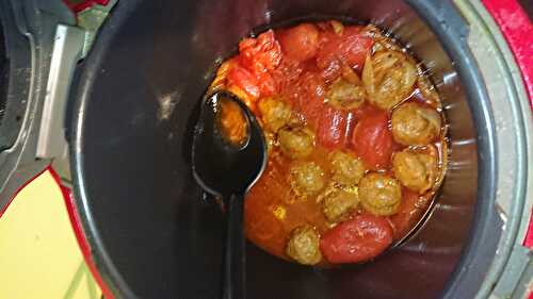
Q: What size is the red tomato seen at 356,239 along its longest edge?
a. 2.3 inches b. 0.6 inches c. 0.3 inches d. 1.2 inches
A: a
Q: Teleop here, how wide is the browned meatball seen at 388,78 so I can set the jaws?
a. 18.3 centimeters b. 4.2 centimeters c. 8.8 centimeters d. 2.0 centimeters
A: b
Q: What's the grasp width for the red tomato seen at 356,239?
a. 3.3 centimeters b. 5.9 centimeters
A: a
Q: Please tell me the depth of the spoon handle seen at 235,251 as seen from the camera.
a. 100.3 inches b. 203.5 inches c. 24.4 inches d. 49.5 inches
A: c
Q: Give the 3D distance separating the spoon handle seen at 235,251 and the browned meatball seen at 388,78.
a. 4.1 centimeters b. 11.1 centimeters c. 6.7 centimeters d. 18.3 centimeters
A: d
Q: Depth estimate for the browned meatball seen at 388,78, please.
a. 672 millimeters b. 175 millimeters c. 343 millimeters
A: a
